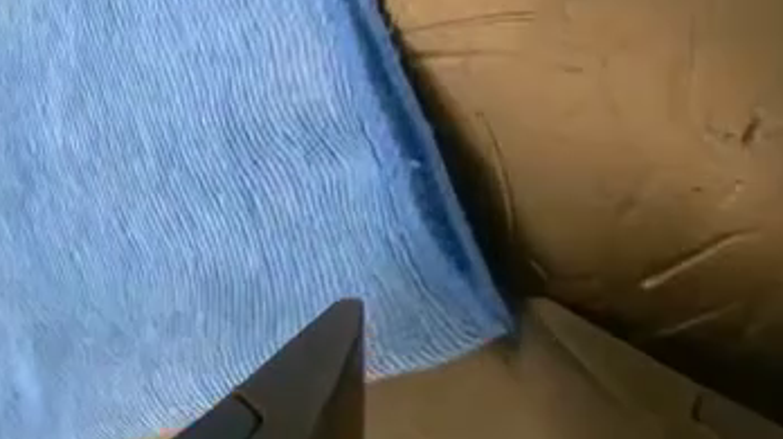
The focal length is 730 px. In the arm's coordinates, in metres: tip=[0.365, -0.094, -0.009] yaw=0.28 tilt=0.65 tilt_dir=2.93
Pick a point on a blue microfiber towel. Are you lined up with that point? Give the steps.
Blue microfiber towel: pixel (118, 165)
Where the gripper would land if it went straight down: (448, 336)
Error right in the picture ≈ -0.069 m
Error up in the picture ≈ 0.026 m
Picture right, in the arm's axes = (cos(yaw), sin(yaw)) = (cos(0.28), sin(0.28)) = (0.961, 0.276)
Picture up, in the arm's axes = (-sin(yaw), cos(yaw)) = (-0.276, 0.961)
Move = error right · picture right + error up · picture up = -0.069 · (0.961, 0.276) + 0.026 · (-0.276, 0.961) = (-0.073, 0.006) m
New position = tip + move = (0.365, -0.094) + (-0.073, 0.006) = (0.292, -0.088) m
Length of the move = √((-0.073)² + 0.006²) = 0.073 m
Lined up (within 0.02 m)? 0.073 ≥ 0.02, so no
